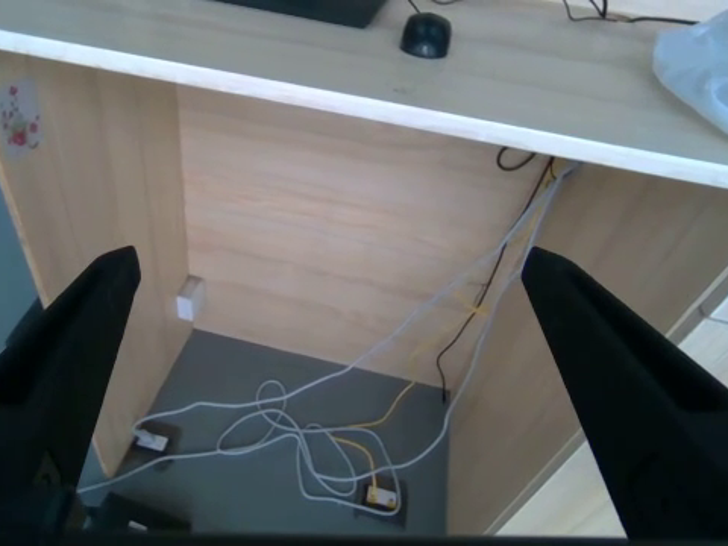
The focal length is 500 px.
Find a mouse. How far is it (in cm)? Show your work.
Position in the image: (425, 43)
Edges: (404, 29), (449, 41)
Span in pixels = √((449 - 404)² + (41 - 29)²) = 47 px
Real span ≈ 4.6 cm
Distance = focal length · real span / span in pixels = 500 · 4.6 / 47 = 48.9 cm
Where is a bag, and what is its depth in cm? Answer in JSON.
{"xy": [718, 58], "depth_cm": 40.2}
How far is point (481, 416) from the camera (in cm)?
101.8
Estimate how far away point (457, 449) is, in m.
1.113
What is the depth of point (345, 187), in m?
0.983
